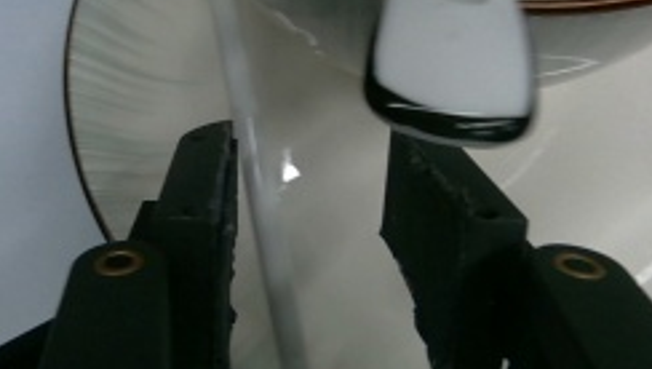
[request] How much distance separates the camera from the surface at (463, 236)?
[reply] Depth: 0.074 m.
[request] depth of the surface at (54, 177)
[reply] About 0.152 m.
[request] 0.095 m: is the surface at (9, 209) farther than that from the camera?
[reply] yes
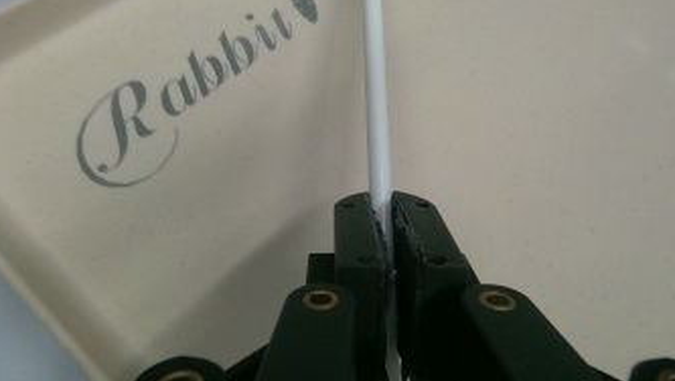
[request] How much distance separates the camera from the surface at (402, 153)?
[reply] Depth: 0.148 m.
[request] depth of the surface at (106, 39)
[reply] About 0.153 m.
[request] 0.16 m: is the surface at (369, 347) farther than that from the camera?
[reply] no
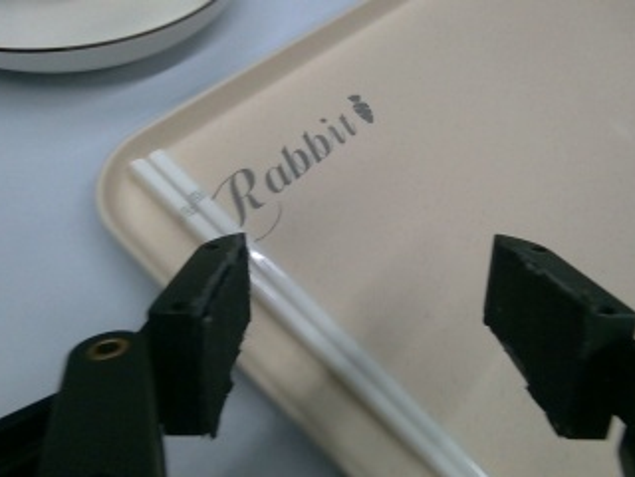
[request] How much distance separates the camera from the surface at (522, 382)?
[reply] Depth: 0.152 m.
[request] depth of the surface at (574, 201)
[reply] About 0.195 m.
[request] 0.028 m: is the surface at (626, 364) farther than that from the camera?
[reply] yes
